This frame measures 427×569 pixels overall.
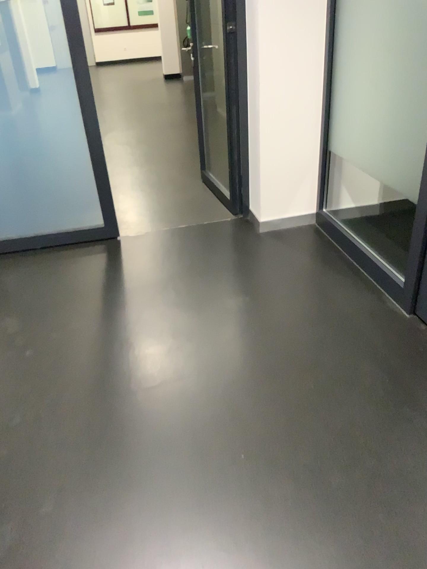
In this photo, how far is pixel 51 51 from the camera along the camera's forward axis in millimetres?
2701

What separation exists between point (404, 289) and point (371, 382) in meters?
0.60

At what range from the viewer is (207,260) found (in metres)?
2.91

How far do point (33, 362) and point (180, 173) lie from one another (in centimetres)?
265

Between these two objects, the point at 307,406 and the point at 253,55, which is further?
the point at 253,55

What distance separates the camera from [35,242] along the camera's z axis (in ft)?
10.5

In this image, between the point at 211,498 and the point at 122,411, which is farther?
the point at 122,411

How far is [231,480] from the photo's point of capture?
1586mm

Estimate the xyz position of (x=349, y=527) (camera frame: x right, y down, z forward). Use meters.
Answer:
(0.41, 0.74, 1.42)

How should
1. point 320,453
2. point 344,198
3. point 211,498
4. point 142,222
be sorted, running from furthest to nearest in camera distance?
point 142,222 > point 344,198 > point 320,453 > point 211,498

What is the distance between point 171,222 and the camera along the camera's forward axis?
3471 mm

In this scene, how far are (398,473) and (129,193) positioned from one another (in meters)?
3.04

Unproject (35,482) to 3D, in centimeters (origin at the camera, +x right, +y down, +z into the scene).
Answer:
(-61, 70, 163)

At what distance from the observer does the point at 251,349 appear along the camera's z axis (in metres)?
2.16

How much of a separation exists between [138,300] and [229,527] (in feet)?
4.48

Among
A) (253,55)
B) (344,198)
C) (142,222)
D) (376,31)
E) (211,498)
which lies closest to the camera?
(211,498)

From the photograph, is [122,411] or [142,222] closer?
[122,411]

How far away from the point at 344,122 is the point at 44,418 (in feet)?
7.66

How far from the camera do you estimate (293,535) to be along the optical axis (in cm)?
142

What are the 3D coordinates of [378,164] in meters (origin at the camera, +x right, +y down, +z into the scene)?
(0.82, -0.57, 2.36)

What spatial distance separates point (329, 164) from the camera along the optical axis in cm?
309

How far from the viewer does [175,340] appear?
2.25 metres

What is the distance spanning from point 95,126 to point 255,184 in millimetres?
1093
